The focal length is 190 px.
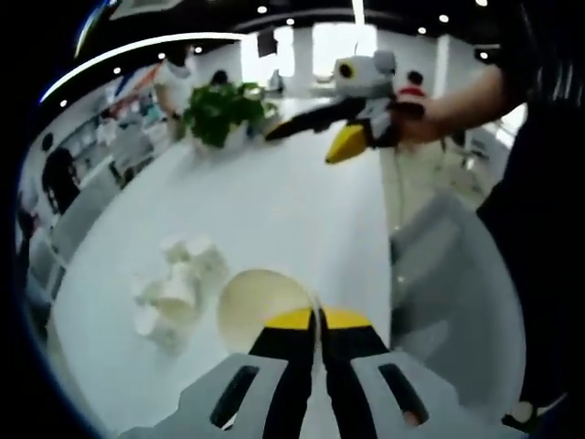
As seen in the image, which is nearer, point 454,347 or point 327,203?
point 454,347

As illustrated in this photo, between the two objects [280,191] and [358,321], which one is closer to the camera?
[358,321]

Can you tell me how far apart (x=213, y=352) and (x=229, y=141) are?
68.1cm

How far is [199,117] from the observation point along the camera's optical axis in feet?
1.687

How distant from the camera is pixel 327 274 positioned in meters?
0.320

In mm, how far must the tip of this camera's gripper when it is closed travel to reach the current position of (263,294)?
30

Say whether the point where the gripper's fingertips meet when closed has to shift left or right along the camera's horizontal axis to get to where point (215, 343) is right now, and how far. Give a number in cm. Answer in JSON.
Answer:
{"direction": "left", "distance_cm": 14.8}

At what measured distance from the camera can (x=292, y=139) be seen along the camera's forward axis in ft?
2.429

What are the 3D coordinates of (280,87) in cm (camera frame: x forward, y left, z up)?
(211.0, 43.2, 183.9)

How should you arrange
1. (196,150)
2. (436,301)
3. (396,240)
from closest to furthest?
(436,301)
(396,240)
(196,150)

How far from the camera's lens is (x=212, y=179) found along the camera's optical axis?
1.829 feet

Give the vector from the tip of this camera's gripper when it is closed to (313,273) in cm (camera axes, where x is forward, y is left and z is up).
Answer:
(19.8, -0.4, -3.2)

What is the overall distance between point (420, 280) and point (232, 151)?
74.8 centimetres

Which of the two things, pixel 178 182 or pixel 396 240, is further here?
pixel 178 182

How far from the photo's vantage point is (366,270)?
32.1 cm

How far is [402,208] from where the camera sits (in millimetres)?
1565

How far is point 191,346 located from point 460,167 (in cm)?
311.0

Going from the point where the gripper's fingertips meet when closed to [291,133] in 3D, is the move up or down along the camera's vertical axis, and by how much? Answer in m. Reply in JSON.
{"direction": "up", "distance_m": 0.179}

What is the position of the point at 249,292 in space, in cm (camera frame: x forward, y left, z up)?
(12.0, 4.2, -4.5)

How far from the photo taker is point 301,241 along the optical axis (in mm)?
372

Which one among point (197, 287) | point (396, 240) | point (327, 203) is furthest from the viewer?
point (327, 203)

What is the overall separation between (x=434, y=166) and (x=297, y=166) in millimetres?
2270

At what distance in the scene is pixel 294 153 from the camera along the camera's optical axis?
64.3 cm

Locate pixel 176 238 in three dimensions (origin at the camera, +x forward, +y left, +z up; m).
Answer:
(0.288, 0.244, -0.024)

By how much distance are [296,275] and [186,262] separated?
0.201m

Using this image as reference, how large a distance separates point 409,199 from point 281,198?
1.543 m

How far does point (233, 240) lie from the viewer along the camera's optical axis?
37.8cm
